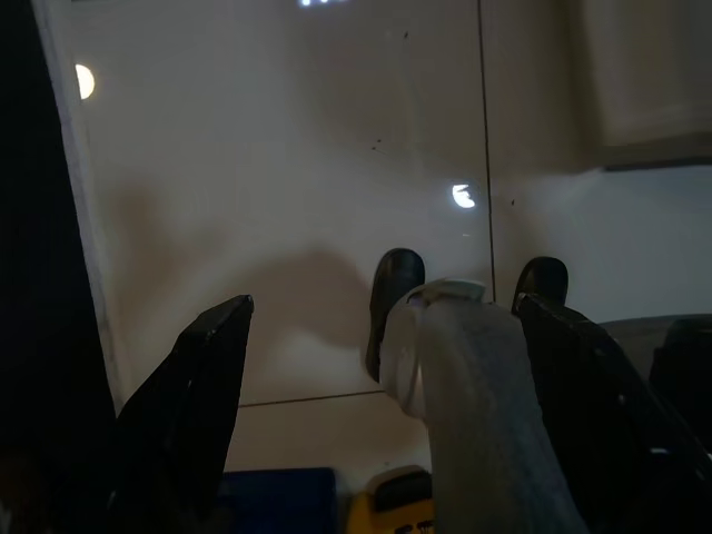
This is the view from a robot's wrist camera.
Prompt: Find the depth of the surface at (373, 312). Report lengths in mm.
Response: 661mm.

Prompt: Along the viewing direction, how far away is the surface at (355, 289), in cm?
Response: 66.7cm.

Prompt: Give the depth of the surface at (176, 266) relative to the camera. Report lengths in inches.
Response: 26.0in.

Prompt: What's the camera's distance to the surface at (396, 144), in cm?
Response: 64.5cm.

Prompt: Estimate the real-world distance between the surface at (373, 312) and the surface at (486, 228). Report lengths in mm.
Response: 205mm.

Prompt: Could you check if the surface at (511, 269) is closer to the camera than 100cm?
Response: Yes.

